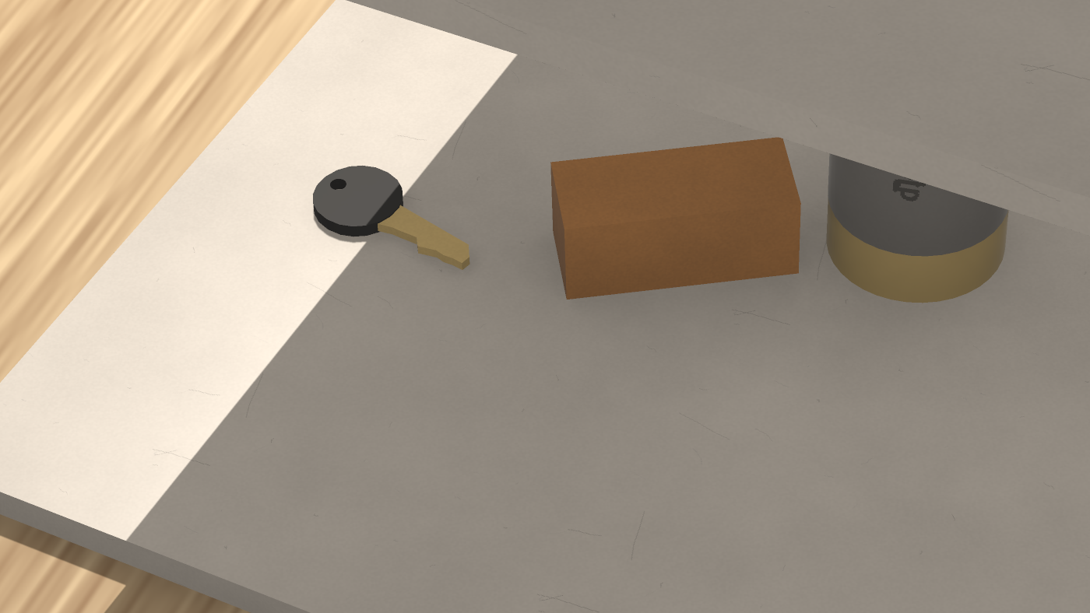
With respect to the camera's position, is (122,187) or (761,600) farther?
(122,187)

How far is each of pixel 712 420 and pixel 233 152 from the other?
0.486 ft

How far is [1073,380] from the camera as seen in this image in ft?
2.568

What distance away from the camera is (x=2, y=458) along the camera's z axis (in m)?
0.774

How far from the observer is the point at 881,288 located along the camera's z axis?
802mm

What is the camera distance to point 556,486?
30.06 inches

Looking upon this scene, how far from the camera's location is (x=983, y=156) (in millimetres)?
562

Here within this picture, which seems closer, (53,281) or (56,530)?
(56,530)

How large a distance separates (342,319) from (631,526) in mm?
94

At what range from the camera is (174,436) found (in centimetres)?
77.8

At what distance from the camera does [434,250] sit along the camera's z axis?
81.5 centimetres

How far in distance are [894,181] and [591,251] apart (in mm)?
72

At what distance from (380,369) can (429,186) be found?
2.49 inches

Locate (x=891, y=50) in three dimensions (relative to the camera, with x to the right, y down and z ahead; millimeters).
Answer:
(59, -43, 582)

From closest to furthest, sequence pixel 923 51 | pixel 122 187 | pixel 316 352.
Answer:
1. pixel 923 51
2. pixel 316 352
3. pixel 122 187

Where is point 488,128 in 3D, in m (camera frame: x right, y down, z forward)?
(-0.014, -0.044, 0.850)

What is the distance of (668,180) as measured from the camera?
2.629ft
